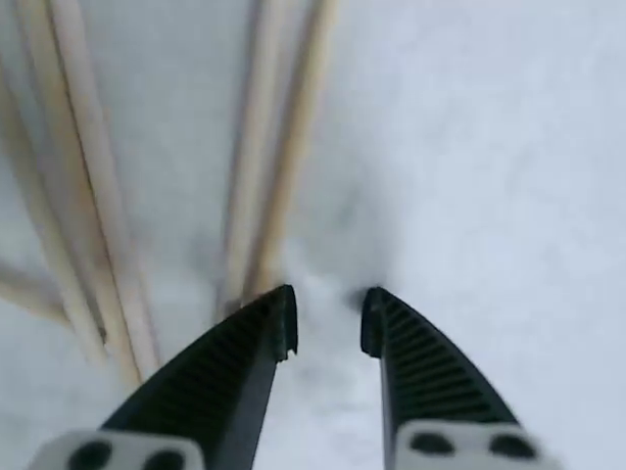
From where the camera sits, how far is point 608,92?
0.353 ft

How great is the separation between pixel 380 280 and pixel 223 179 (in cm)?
5.1

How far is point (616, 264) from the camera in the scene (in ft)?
0.410

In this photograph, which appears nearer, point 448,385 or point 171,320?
point 448,385

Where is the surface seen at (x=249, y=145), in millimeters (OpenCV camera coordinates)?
(-16, -22, 114)

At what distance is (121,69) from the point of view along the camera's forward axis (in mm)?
110

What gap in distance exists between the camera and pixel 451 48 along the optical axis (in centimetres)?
10.5

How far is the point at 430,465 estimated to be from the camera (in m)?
0.071

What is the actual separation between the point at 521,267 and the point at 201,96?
95 mm

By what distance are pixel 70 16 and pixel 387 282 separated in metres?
0.100

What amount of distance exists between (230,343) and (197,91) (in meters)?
0.060

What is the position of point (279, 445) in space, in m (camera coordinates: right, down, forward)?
(-0.011, 0.072, 0.157)

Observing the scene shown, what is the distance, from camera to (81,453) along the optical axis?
0.243 ft

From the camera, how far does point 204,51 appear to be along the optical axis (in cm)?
10.7

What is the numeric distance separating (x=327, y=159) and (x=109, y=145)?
0.055 meters

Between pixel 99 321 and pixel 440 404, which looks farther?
pixel 99 321

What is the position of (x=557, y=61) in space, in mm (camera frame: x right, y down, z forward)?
(56, -40, 105)

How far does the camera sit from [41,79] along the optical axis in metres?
0.109

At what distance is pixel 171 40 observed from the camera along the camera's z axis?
0.107m

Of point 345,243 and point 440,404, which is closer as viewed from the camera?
point 440,404

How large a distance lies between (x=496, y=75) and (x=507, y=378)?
8.9 cm
